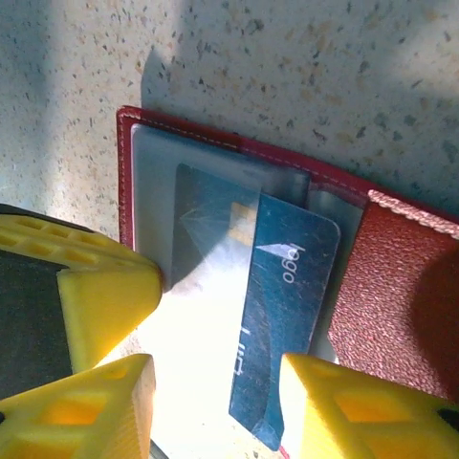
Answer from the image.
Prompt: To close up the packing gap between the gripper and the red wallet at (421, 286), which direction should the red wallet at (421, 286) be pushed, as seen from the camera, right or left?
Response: Left.

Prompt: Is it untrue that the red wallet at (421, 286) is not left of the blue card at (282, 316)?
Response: No.

